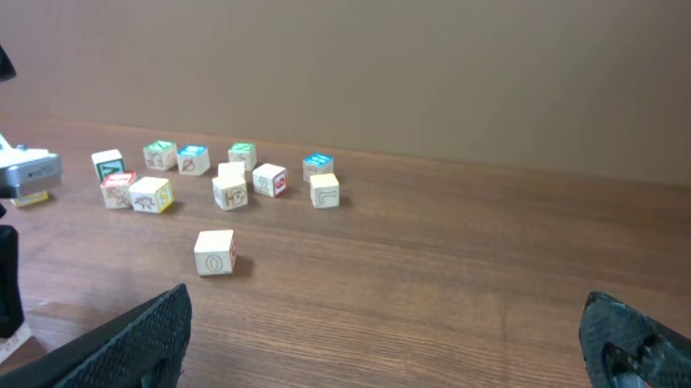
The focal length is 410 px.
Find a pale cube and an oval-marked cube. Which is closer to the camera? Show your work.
Pale cube: pixel (213, 250), depth ≈ 35.9 cm
Oval-marked cube: pixel (150, 194), depth ≈ 44.6 cm
Depths: 35.9 < 44.6
Closer: pale cube
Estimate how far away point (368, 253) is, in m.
0.411
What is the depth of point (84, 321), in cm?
31.4
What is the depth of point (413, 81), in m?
0.594
